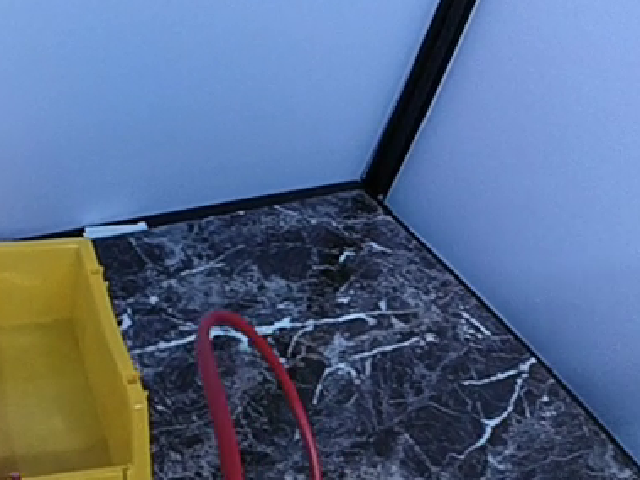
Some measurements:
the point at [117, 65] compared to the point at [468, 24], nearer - the point at [117, 65]
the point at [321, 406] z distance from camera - 438 millimetres
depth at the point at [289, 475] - 380 millimetres
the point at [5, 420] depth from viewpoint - 323 millimetres
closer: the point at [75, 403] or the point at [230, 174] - the point at [75, 403]
